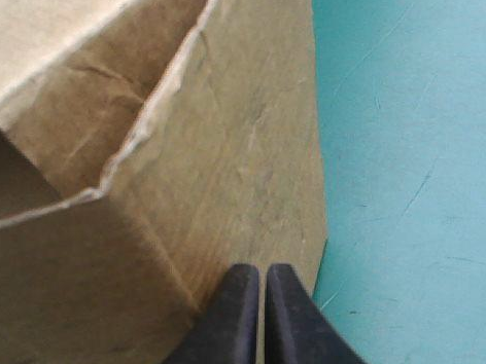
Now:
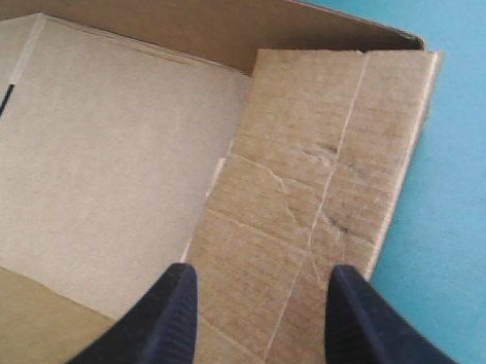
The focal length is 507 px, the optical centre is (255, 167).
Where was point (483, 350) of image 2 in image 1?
out of view
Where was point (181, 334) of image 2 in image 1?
on the gripper
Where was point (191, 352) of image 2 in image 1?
on the gripper
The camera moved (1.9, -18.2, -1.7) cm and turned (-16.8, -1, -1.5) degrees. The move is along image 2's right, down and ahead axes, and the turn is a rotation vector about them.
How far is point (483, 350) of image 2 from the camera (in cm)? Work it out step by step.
Same point in image 1: out of view, so can't triangulate
Estimated depth ≈ 26.7 cm
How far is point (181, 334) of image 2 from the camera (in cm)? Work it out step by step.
Same point in image 1: it moves with the camera, so can't triangulate
Estimated depth ≈ 10.2 cm
